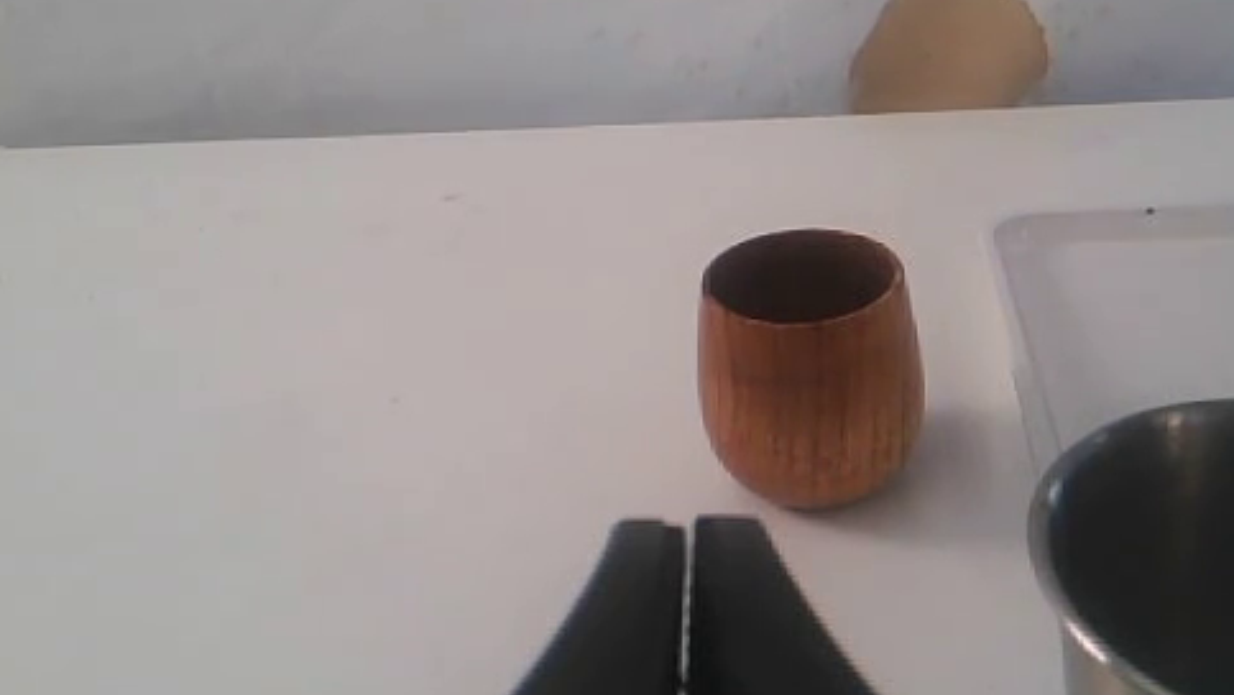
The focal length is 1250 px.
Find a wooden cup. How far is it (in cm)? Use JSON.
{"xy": [808, 341], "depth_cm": 37.9}
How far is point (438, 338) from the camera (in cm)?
54.5
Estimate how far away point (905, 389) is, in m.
0.40
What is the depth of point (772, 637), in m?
0.09
